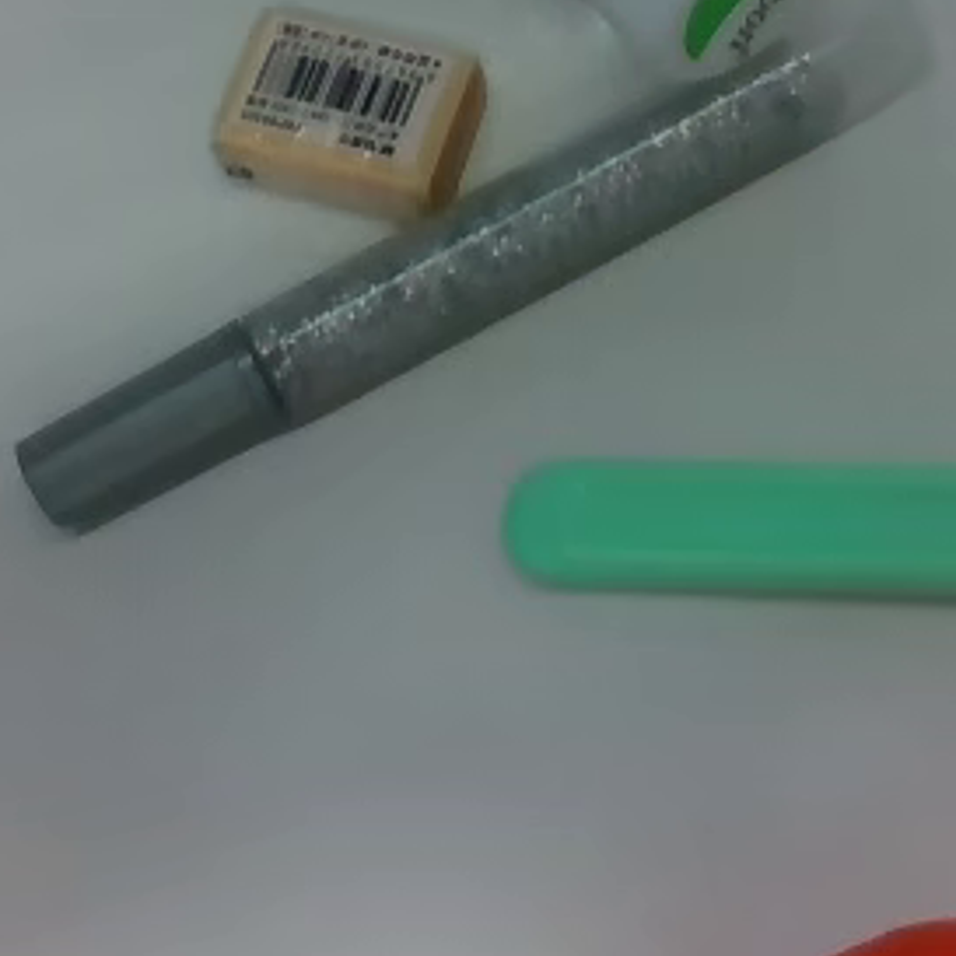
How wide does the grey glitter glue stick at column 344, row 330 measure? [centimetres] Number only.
1.5
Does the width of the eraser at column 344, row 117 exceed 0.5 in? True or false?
True.
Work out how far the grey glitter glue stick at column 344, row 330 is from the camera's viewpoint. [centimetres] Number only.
26.5
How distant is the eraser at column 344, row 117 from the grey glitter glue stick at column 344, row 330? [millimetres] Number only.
31
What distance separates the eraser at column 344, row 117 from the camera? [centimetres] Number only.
27.8
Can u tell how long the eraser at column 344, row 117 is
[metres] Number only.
0.033
